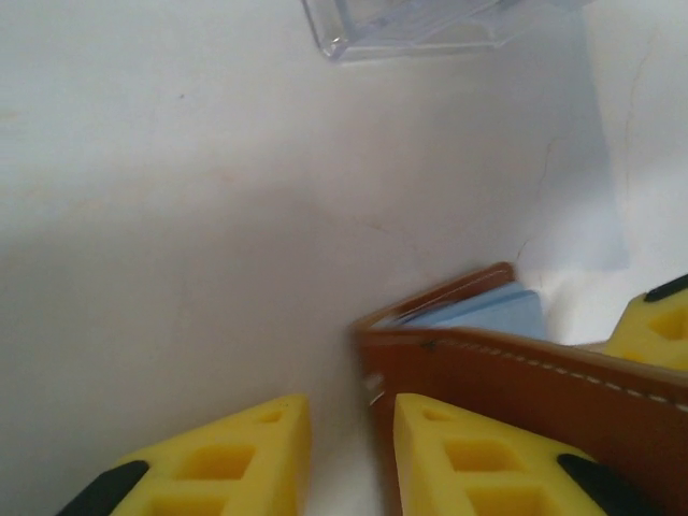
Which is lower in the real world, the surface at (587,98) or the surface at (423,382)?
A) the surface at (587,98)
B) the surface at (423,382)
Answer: A
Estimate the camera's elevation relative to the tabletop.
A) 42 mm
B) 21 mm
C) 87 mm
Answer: C
